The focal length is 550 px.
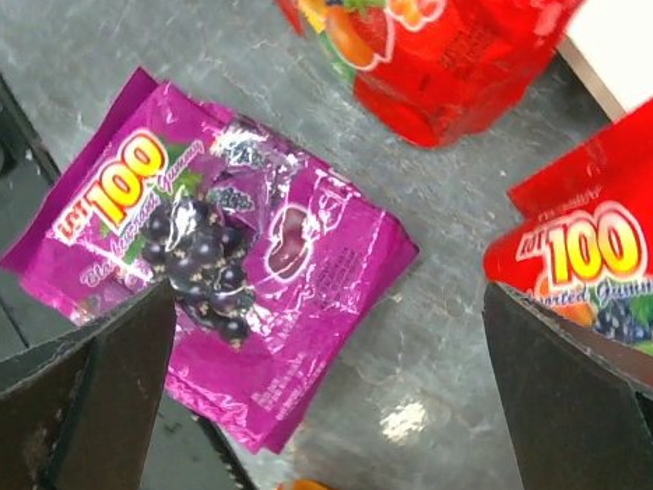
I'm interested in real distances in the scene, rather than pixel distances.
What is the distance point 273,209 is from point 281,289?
4.1 cm

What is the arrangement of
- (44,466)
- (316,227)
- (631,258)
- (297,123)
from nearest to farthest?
(44,466), (631,258), (316,227), (297,123)

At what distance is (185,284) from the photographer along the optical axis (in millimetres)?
274

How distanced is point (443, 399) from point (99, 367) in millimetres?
237

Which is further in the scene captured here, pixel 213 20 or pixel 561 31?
pixel 213 20

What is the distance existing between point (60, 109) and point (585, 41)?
306mm

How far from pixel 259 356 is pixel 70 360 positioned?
171mm

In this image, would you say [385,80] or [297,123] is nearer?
[385,80]

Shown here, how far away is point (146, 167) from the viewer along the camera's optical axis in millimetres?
277

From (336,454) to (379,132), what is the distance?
0.610ft

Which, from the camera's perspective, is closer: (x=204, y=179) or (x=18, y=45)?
(x=204, y=179)

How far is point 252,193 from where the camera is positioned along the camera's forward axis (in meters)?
0.281

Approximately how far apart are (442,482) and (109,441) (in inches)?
9.33

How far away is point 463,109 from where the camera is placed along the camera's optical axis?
266mm

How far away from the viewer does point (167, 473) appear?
30.9 cm

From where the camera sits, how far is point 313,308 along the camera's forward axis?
0.883ft

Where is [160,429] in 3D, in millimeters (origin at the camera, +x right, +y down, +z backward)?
(-93, 103, -312)

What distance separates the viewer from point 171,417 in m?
0.312

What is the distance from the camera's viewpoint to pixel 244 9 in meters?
0.342

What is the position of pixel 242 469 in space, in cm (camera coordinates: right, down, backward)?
(-4.7, 12.7, -31.4)

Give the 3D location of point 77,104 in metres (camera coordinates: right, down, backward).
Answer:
(-0.157, -0.089, -0.341)

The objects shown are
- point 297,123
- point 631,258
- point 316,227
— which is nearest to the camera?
point 631,258

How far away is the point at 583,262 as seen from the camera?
0.235m
